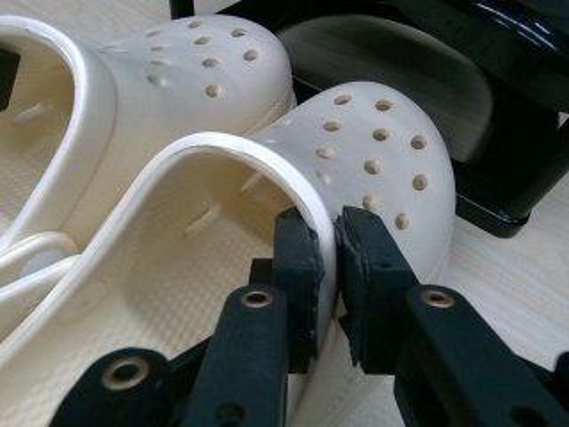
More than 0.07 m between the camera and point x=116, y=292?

yes

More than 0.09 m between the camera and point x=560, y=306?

yes

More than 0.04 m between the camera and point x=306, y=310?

yes

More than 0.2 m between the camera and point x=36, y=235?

no

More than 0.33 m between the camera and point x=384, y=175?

no

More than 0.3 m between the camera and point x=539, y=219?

no

